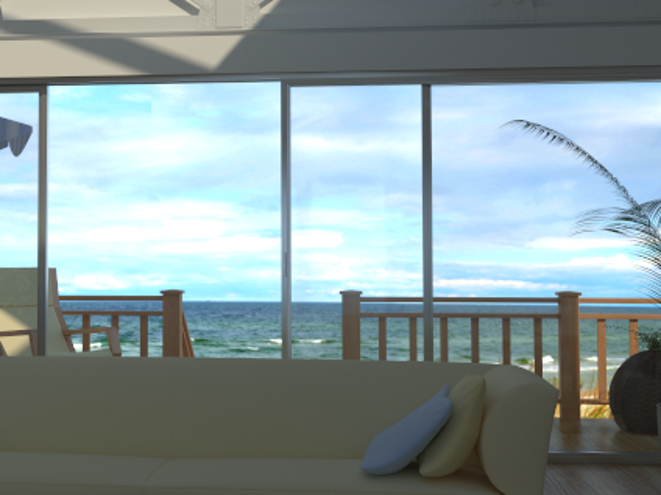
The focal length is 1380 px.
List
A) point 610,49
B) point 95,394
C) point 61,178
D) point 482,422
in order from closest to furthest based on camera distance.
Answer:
point 482,422 < point 95,394 < point 610,49 < point 61,178

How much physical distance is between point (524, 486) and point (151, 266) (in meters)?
9.96

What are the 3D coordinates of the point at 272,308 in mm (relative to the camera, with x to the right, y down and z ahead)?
(-590, 614, 13880)

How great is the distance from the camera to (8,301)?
7.36 m

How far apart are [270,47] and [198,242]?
6.79 m

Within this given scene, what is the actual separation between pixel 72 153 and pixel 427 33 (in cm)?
717

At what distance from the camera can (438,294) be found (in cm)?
725

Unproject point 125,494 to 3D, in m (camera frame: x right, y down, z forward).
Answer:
(-0.61, 0.74, 4.13)

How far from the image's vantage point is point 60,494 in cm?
414

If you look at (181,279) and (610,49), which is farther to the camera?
(181,279)

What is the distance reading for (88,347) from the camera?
9.33m

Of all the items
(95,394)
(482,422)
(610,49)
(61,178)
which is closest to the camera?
(482,422)

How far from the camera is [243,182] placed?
45.6ft

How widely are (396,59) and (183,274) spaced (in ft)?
23.0

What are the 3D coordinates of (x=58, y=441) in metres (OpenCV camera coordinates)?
(-0.95, 0.68, 4.77)

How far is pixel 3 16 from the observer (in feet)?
24.1

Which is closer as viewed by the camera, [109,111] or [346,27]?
[346,27]

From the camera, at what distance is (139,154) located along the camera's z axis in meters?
13.8

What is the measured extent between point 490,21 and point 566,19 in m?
0.38

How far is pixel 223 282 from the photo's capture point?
13.9 m

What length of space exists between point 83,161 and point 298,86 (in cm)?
682

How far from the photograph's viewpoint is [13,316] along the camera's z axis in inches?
290

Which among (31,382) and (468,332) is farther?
(468,332)
